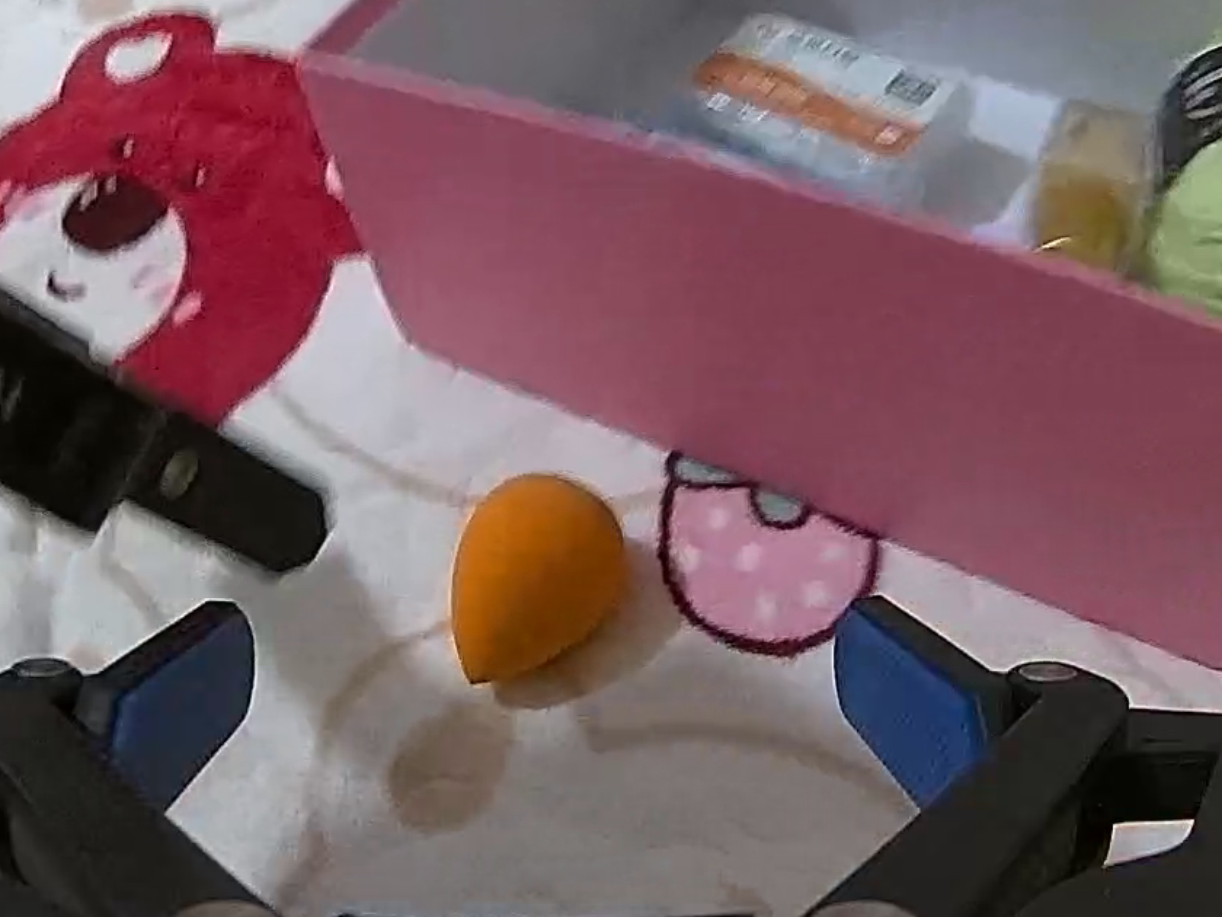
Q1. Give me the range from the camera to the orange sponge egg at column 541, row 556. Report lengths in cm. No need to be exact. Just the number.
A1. 24

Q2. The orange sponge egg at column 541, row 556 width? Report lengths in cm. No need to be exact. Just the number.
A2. 4

